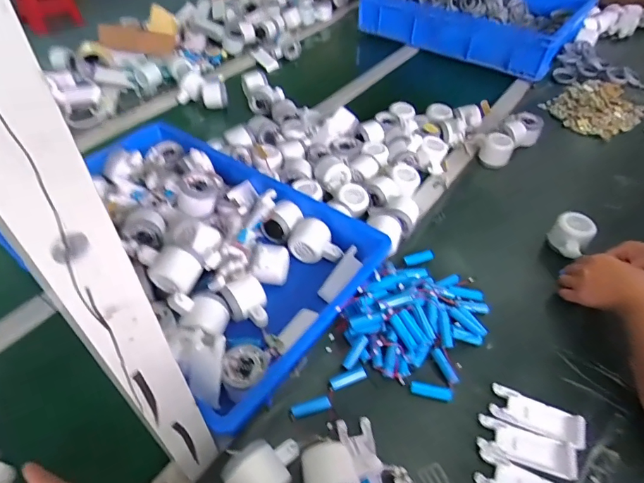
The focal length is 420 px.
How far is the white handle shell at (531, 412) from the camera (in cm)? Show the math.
Endpoints: (490, 404), (586, 442)
Actual span ≈ 12.5 cm
Apparent span = √((586 − 490)² + (442 − 404)²) = 103 px
Distance = focal length × actual span / apparent span = 420 × 12.5 / 103 = 51.0 cm
